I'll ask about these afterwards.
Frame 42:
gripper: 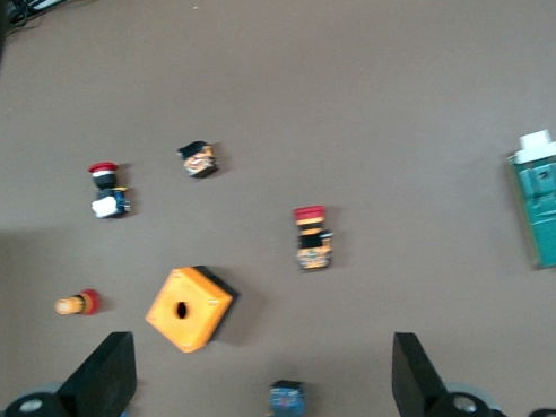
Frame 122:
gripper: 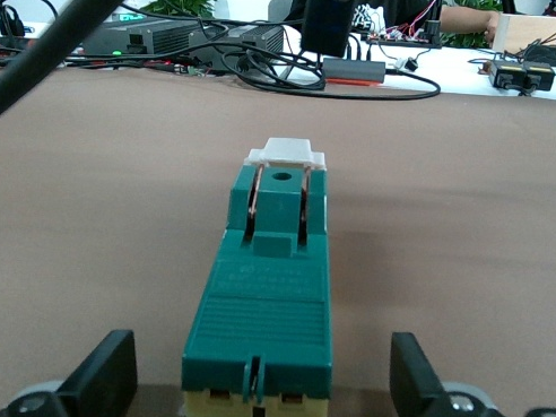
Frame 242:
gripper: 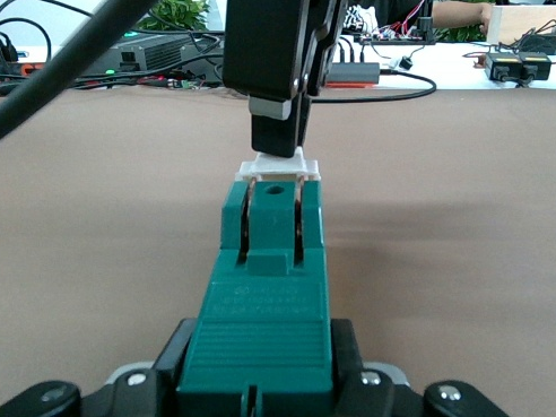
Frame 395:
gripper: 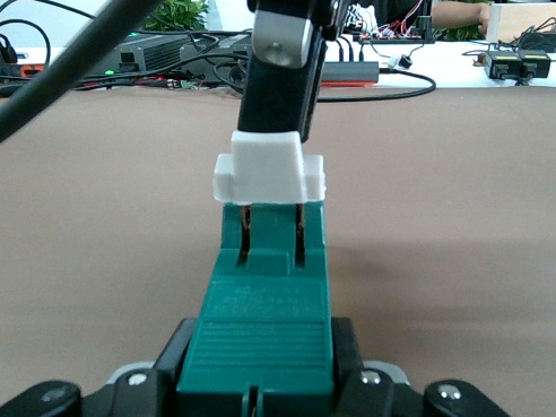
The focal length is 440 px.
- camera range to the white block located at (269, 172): 6 inches
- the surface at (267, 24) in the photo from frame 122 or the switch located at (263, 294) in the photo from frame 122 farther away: the surface at (267, 24) in the photo from frame 122
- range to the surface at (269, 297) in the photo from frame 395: 6 inches
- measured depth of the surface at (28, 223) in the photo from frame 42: 29 inches
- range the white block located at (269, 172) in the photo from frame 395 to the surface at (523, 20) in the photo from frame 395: 47 inches
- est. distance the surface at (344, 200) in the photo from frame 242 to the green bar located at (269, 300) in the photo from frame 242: 6 inches
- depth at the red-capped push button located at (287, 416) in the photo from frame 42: 21 inches
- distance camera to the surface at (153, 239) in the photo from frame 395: 10 inches
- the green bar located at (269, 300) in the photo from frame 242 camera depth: 6 inches
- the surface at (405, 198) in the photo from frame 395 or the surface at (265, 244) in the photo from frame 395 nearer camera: the surface at (265, 244) in the photo from frame 395
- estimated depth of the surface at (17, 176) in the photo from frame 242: 14 inches
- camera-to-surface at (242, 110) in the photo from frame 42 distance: 24 inches
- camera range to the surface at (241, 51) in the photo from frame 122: 25 inches
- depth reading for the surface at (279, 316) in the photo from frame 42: 22 inches
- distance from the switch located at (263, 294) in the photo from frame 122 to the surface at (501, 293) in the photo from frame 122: 5 inches
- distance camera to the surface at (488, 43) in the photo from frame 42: 19 inches
